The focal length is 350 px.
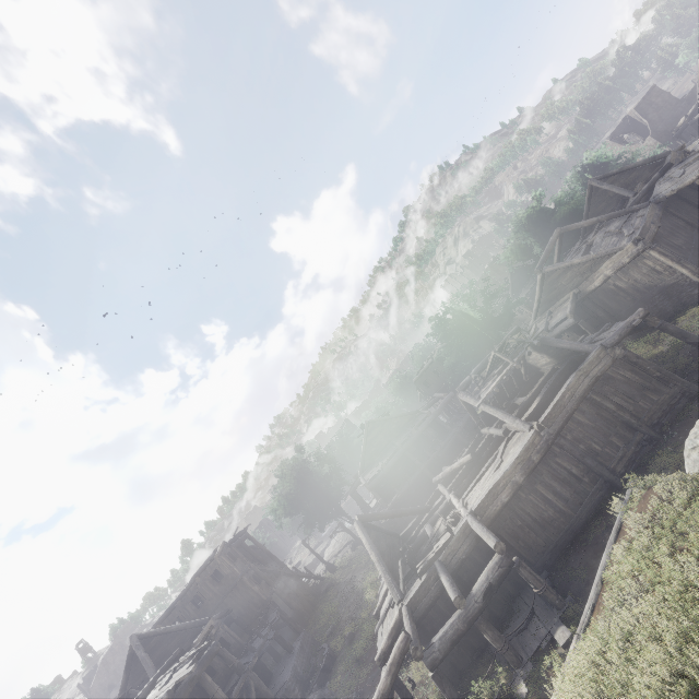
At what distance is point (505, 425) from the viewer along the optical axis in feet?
63.4

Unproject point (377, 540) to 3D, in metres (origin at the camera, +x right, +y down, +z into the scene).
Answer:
(1.55, 10.57, 19.39)

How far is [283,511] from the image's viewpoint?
39156 mm

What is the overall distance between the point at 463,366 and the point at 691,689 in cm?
3462

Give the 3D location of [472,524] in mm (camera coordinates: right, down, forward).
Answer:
(4845, 6912, 13781)

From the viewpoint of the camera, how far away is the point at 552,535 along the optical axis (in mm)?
13781

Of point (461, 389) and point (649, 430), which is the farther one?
point (461, 389)

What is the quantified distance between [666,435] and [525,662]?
32.3 ft

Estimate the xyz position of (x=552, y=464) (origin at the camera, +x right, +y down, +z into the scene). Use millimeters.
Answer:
(8356, 4752, 14414)

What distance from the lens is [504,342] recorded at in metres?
18.2

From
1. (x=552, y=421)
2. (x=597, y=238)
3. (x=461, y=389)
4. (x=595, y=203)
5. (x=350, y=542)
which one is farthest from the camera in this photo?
(x=350, y=542)

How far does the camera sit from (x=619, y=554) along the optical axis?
731 centimetres

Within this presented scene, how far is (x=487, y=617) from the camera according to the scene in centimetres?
1338

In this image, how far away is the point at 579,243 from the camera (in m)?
33.2

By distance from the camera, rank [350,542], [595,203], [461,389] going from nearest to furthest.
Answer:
[461,389]
[595,203]
[350,542]

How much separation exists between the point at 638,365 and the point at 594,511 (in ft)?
20.7

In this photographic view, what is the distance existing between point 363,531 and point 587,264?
68.8 feet

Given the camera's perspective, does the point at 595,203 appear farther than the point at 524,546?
Yes

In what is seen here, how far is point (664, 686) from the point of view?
4637 mm

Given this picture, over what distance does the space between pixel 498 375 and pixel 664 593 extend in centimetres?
1322

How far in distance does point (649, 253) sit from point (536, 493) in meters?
15.5

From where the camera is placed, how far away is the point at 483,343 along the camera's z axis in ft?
125

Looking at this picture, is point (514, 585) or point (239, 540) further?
point (239, 540)
